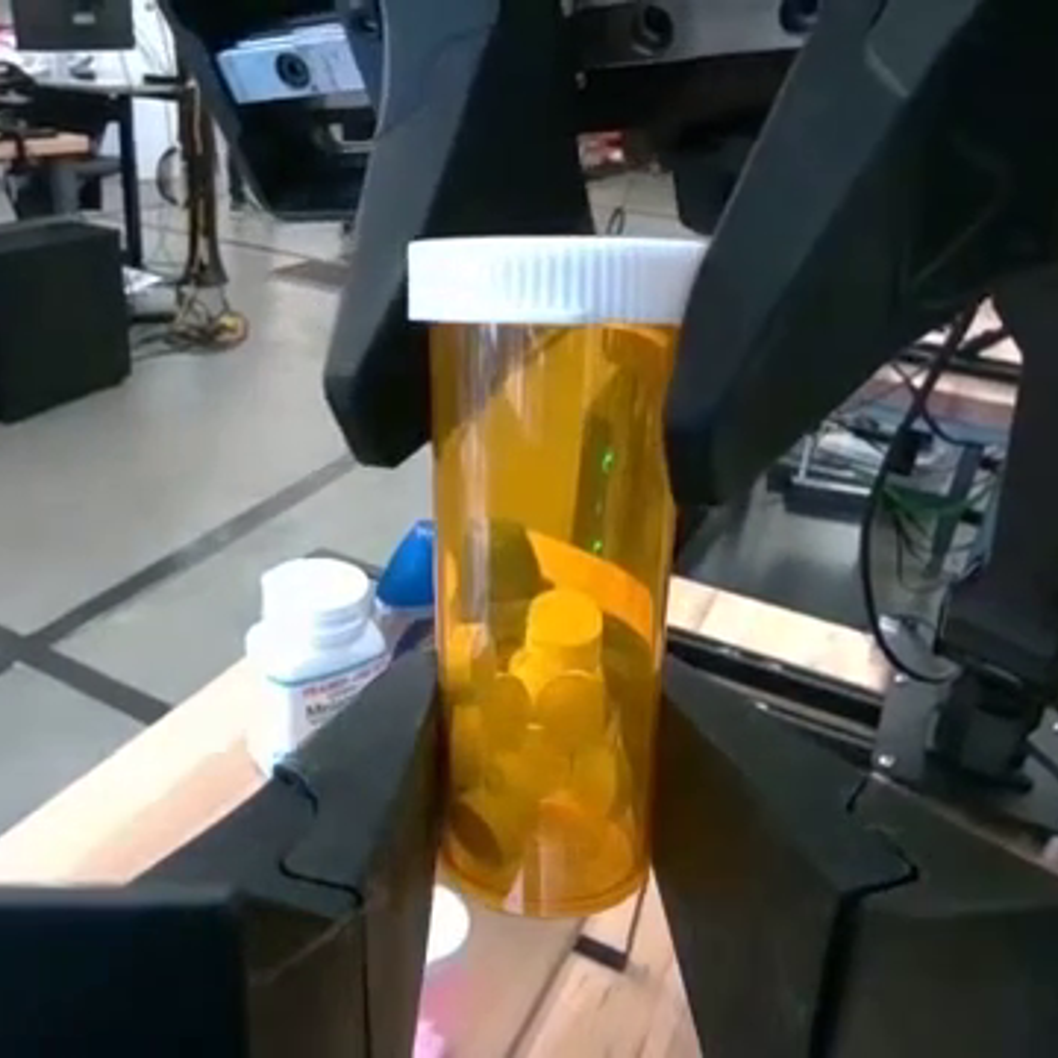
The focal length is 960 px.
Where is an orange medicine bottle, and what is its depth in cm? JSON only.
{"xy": [551, 312], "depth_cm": 8.1}
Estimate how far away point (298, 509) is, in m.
2.780
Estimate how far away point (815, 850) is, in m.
0.063
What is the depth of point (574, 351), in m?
0.082
